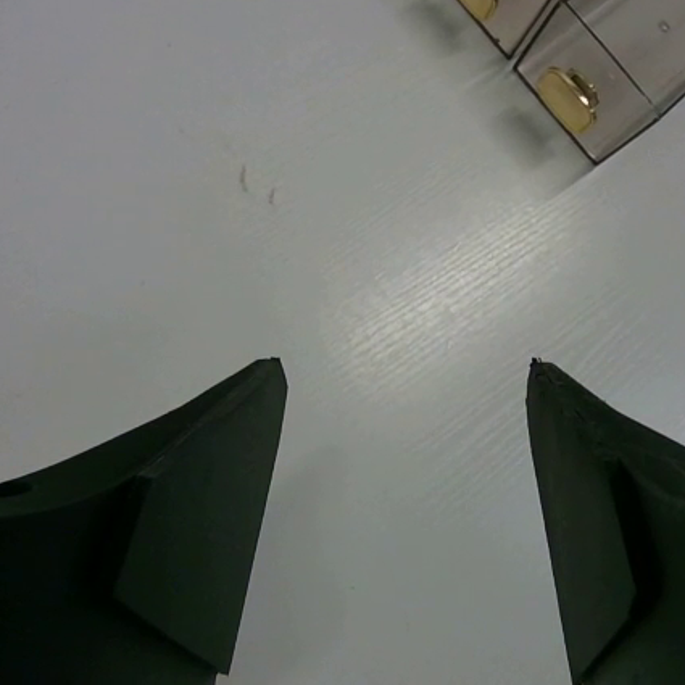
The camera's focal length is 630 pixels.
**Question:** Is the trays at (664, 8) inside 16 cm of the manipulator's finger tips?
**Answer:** No

